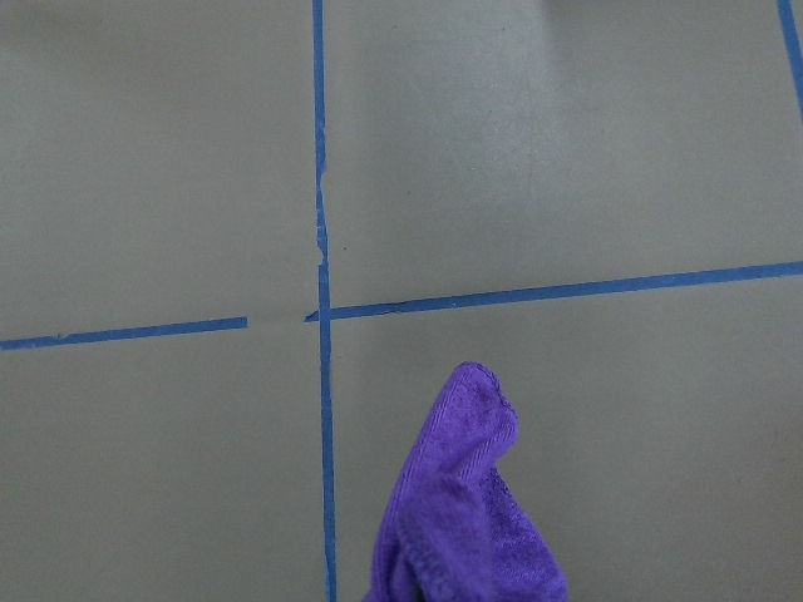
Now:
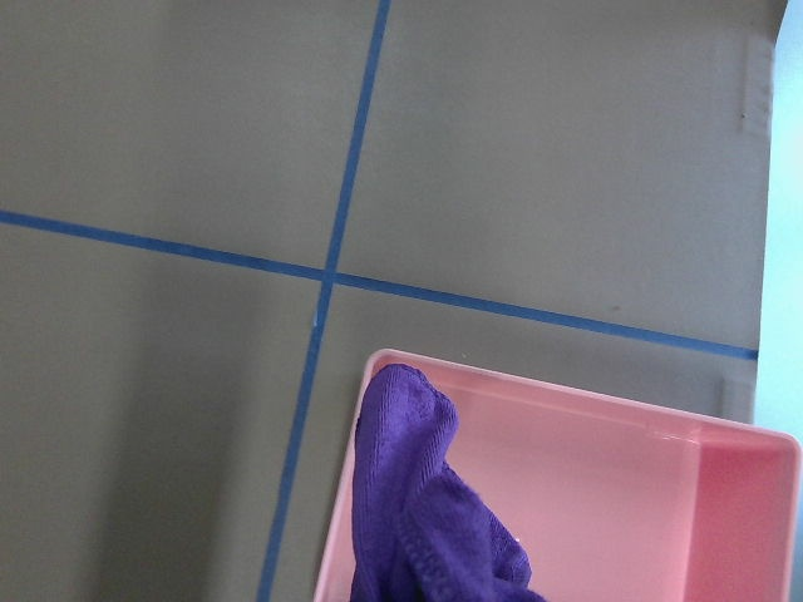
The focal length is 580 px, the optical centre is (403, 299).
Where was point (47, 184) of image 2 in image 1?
[507, 257]
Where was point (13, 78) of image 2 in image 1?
[439, 169]
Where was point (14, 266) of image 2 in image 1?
[507, 344]
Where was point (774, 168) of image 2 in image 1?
out of view
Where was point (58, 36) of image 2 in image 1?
[464, 117]
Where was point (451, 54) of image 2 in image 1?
out of view
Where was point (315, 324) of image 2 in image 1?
out of view
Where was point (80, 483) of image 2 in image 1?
[655, 549]
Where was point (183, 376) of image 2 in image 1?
[720, 414]
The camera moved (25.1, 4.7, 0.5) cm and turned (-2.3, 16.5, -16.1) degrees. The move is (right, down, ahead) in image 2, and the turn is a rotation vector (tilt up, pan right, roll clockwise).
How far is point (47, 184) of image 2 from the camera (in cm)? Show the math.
In image 1: (507, 257)
Lens distortion: small
Without the rotation = (507, 257) rotated by (2.3, -16.5, 16.1) degrees = (352, 241)
Parallax in x = 352 - 47 = 305 px
Pixels from centre = 352 - 403 = -51 px
Depth = (focal length * move right - pixels from centre * move ahead) / parallax = (580 * 25.1 - (-51) * 0.5) / 305 = (14558 - (-25.5)) / 305 = 14583.5 / 305 = 47.8 cm
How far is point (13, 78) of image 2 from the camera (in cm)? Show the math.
In image 1: (439, 169)
Lens distortion: small
Without the rotation = (439, 169) rotated by (2.3, -16.5, 16.1) degrees = (311, 134)
Parallax in x = 311 - 13 = 298 px
Pixels from centre = 311 - 403 = -92 px
Depth = (focal length * move right - pixels from centre * move ahead) / parallax = (580 * 25.1 - (-92) * 0.5) / 298 = (14558 - (-46)) / 298 = 14604 / 298 = 49.0 cm
